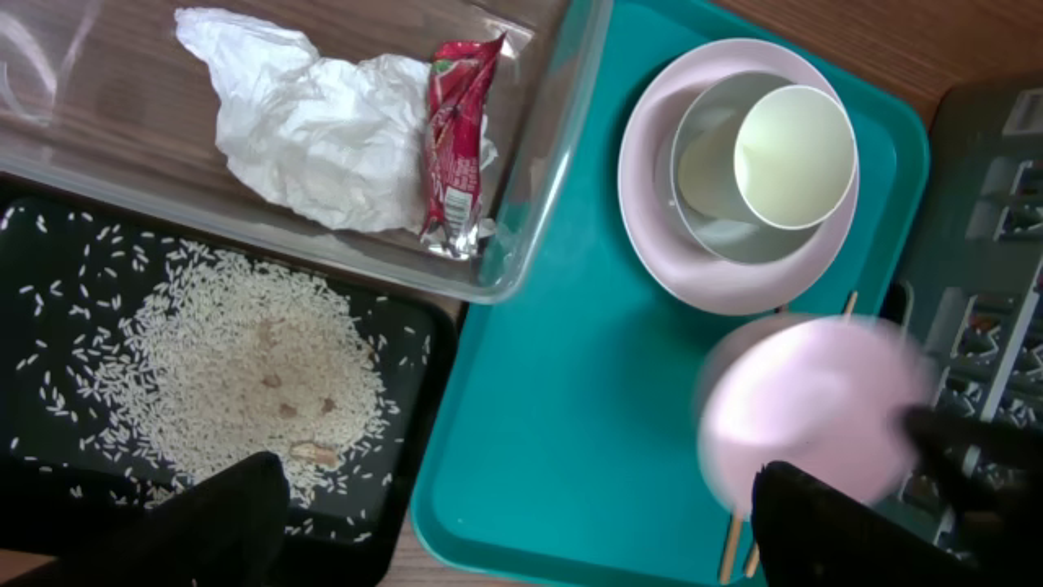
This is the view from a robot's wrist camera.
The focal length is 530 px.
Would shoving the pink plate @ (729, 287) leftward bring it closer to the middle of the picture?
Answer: yes
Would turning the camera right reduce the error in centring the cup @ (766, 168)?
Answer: yes
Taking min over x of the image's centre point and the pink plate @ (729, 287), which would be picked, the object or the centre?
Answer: the centre
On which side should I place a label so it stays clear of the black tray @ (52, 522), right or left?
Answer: right
